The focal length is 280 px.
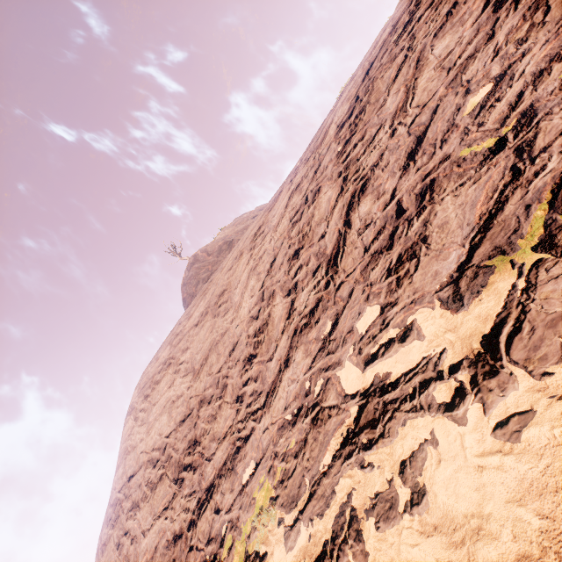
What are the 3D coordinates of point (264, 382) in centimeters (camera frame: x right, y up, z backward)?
(-36, -226, -627)

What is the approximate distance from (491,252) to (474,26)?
4.16 meters

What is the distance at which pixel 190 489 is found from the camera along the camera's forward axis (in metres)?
6.88

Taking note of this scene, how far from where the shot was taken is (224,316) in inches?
410

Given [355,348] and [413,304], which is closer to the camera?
[413,304]

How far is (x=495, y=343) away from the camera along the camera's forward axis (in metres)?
1.87

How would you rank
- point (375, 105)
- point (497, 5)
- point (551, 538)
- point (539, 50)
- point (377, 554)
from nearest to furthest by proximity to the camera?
1. point (551, 538)
2. point (377, 554)
3. point (539, 50)
4. point (497, 5)
5. point (375, 105)

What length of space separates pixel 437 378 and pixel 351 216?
385 cm

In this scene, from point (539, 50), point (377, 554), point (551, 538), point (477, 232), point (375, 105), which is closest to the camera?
point (551, 538)

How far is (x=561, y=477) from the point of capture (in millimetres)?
1181

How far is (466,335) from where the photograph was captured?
2139 millimetres

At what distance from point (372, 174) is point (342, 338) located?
3.20 meters

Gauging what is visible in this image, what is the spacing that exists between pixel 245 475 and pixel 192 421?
420 centimetres

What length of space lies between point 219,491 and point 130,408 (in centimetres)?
1018

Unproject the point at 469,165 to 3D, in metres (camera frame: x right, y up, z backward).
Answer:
(2.13, 1.31, -3.18)

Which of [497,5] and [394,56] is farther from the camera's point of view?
[394,56]

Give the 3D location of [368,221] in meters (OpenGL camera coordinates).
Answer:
(1.51, 1.02, -4.84)

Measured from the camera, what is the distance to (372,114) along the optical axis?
6301 millimetres

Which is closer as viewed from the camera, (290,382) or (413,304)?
(413,304)

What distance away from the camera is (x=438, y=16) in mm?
5422

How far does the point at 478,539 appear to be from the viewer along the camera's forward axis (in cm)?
132

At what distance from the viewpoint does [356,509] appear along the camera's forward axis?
7.33ft

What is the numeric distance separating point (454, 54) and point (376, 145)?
168 cm
